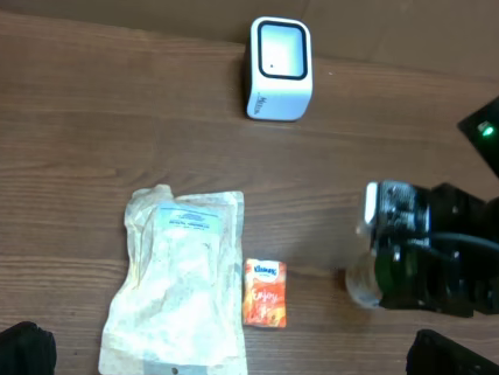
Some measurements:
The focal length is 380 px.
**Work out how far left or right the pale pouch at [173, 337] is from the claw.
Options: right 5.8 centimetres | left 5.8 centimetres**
left 5.8 centimetres

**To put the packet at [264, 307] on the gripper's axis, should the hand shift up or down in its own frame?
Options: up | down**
down

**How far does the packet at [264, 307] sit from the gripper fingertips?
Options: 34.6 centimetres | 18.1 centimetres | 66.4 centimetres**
34.6 centimetres

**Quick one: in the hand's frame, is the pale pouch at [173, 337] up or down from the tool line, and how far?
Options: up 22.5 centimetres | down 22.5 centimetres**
down 22.5 centimetres

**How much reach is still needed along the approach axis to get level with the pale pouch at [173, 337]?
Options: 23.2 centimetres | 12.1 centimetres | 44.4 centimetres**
23.2 centimetres

